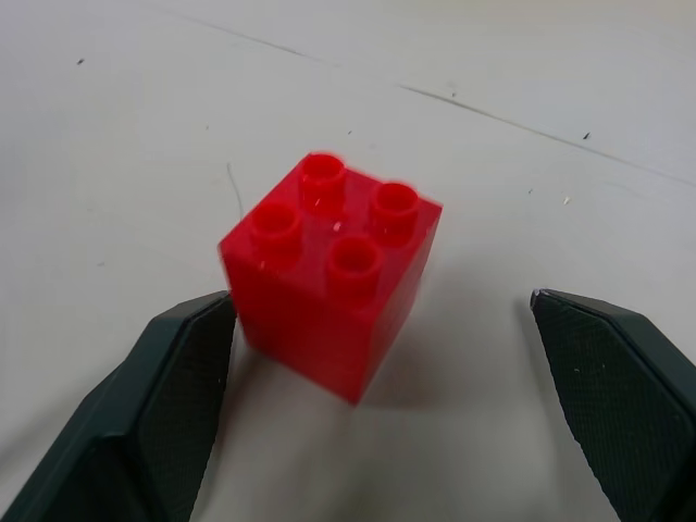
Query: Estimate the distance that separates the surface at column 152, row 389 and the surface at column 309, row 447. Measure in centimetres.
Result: 4.2
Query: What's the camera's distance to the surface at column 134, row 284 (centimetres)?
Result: 11.2
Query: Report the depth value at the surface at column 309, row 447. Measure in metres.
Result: 0.090
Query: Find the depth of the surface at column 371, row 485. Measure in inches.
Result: 3.4
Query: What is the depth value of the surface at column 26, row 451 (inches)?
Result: 3.4
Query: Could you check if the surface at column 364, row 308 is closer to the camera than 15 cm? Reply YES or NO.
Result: YES.
